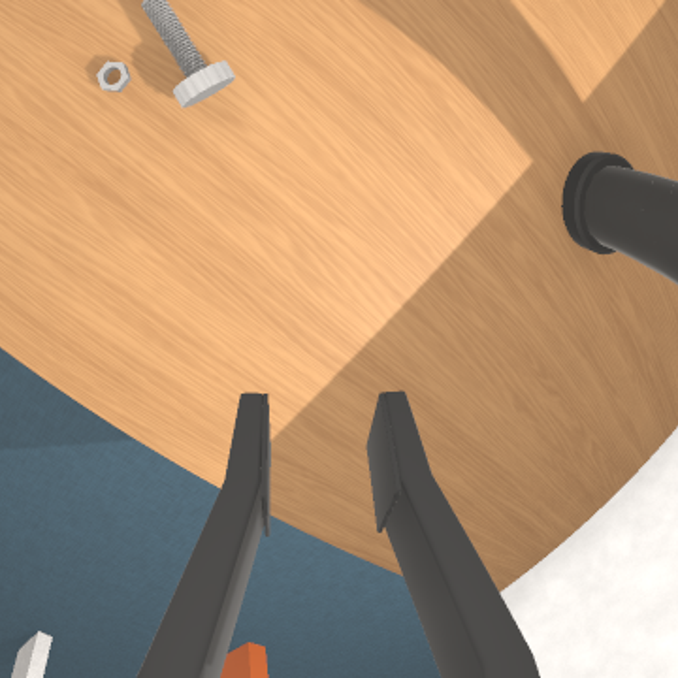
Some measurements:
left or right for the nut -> left
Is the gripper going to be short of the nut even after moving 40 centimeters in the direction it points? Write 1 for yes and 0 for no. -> 0
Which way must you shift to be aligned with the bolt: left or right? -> left
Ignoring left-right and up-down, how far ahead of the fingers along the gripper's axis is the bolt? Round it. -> 22 centimeters
